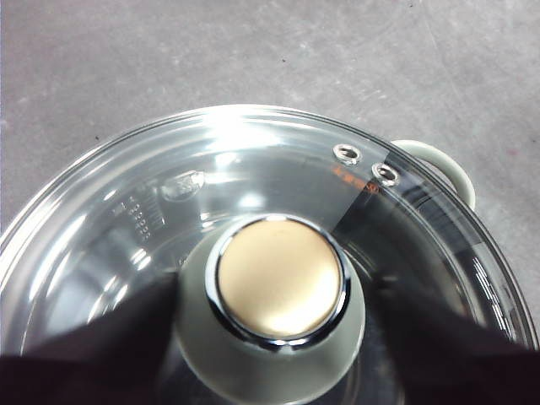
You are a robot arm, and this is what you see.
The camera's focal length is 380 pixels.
What displacement of the lid seen at (121, 219), in camera-frame left/right, up/down and forward/back, would make it coincide with the pale round knob seen at (280, 269)?
[1] 8 centimetres left, 1 centimetre down, 8 centimetres back
[2] 8 centimetres right, 1 centimetre down, 8 centimetres back
[2] 8 centimetres right, 1 centimetre down, 8 centimetres back
Would the pale round knob seen at (280, 269) be too wide for fingers opened to 1.8 centimetres?
[1] No
[2] Yes
[2] Yes
